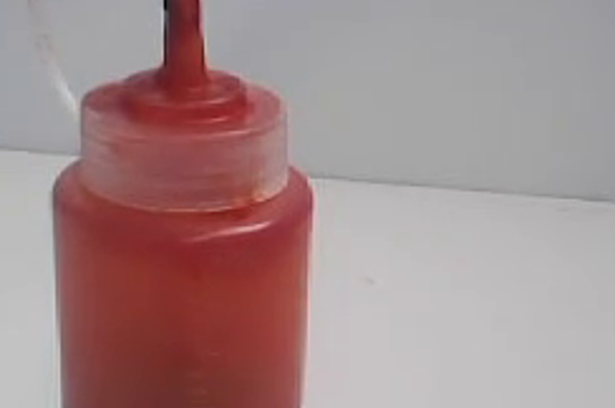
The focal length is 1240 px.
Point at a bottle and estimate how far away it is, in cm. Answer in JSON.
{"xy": [182, 205], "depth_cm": 31.7}
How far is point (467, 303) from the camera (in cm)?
61.6
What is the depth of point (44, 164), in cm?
73.0
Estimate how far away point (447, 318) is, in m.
0.598
